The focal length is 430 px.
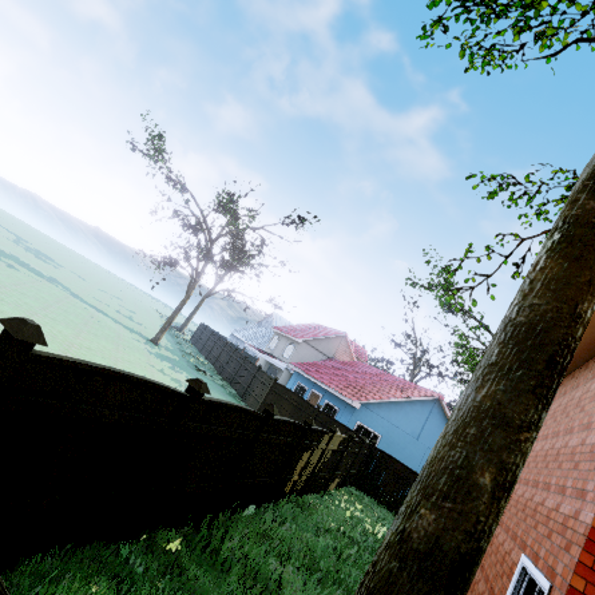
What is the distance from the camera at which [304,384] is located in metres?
33.7

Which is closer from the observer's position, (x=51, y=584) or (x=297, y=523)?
(x=51, y=584)

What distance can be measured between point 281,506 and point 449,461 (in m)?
10.3

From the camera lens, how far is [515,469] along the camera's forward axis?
3408 mm

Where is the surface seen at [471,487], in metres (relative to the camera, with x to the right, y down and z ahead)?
(1.27, 1.37, 3.38)

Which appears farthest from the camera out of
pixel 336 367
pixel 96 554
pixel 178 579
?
pixel 336 367

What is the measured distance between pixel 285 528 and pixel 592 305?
29.9ft

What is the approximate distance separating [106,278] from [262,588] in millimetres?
74352

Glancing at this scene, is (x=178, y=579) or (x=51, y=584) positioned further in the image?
(x=178, y=579)

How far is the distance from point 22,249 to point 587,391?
141ft

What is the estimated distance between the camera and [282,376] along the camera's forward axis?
44.4 metres

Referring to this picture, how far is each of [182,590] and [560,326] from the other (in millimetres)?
5876

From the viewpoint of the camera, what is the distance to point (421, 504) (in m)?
3.51

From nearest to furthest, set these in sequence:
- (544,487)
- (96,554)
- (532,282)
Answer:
(532,282) → (96,554) → (544,487)

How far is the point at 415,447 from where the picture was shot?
28.7m

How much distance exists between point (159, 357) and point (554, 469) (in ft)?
71.5

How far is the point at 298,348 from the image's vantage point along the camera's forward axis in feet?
147

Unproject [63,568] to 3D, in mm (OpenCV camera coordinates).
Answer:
(-2689, 3065, 5197)

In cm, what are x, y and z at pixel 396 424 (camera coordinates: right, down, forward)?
(611, 772, 2806)

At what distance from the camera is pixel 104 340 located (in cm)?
2012

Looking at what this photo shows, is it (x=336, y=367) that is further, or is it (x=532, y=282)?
(x=336, y=367)

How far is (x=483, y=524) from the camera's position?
3.37 m

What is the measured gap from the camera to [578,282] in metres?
3.45
